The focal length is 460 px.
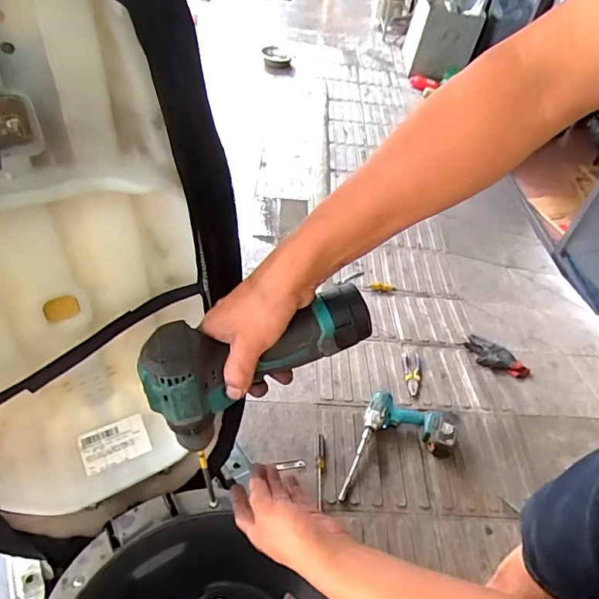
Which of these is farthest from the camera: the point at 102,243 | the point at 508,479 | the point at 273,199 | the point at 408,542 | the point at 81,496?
the point at 273,199

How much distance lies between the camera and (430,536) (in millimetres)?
1122

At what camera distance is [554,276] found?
209.8cm

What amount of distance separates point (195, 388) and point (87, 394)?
0.819 ft

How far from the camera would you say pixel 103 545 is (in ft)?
1.708

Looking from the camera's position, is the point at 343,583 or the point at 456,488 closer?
the point at 343,583

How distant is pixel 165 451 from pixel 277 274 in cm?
34.4

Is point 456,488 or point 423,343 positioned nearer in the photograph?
point 456,488

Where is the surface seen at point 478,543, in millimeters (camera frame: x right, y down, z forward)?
(424, 580, 1104)

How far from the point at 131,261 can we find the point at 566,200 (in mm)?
2713

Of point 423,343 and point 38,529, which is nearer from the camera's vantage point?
point 38,529

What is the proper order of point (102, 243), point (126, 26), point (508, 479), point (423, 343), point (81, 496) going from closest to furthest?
1. point (126, 26)
2. point (102, 243)
3. point (81, 496)
4. point (508, 479)
5. point (423, 343)

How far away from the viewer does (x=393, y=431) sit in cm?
127.8

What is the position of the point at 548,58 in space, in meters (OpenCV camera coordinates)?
(0.162, -0.157, 0.301)

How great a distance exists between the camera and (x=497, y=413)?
136.2 cm

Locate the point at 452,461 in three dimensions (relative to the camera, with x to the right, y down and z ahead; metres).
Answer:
(0.411, 0.435, 1.246)

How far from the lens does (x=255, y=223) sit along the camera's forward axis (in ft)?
6.521

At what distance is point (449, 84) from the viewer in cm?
34.7

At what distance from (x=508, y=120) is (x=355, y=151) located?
2263mm

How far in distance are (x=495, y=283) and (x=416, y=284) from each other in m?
0.401

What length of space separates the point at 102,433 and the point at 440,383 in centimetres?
110.6

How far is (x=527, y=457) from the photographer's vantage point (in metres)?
1.255

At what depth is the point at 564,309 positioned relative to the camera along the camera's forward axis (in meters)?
1.870
